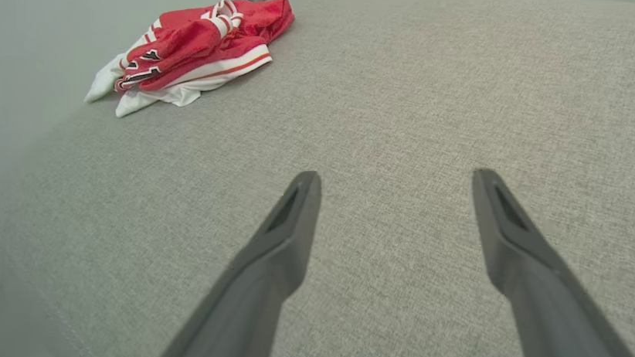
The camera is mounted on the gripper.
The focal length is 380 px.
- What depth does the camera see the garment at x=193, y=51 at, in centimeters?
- I'd estimate 34 centimeters.
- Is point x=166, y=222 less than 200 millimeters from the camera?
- Nope
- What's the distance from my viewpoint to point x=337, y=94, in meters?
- It's roughly 0.31 meters from the lens.
